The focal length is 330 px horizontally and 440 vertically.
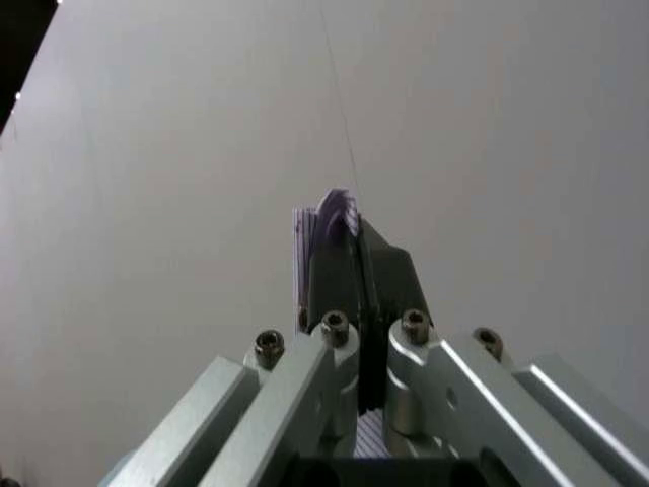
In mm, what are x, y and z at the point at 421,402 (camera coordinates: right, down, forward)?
(28, 33, 93)

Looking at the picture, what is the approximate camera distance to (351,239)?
0.454 ft

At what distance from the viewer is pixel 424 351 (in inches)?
3.61

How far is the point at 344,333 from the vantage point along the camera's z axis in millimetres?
94

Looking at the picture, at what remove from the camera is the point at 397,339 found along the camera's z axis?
96 mm

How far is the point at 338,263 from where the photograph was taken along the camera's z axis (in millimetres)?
124

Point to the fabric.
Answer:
(321, 224)

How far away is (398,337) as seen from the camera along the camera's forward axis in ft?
0.317

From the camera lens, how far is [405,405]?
9.5cm

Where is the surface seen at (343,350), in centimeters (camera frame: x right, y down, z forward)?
(0.6, 2.2, 9.2)

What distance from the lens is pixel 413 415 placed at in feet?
0.312
